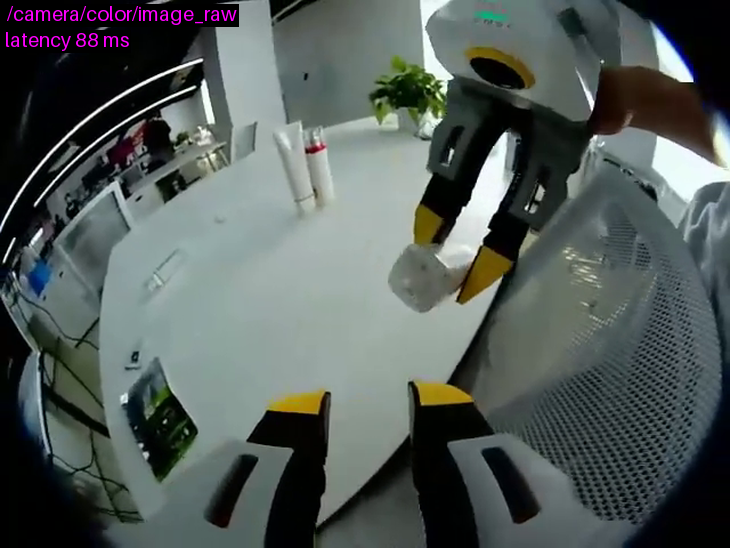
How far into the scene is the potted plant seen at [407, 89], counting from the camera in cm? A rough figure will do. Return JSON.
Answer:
{"result_cm": 80}
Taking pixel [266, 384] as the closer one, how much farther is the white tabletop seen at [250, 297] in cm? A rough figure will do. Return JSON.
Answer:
{"result_cm": 9}
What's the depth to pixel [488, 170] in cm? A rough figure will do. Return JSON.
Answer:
{"result_cm": 61}
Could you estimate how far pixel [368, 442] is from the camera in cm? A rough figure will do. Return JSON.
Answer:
{"result_cm": 18}
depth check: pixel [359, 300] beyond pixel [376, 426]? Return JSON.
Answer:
{"result": true}
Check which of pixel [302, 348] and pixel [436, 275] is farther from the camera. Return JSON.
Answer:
{"result": "pixel [302, 348]"}
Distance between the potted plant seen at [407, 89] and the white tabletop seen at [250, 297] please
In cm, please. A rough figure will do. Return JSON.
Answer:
{"result_cm": 100}
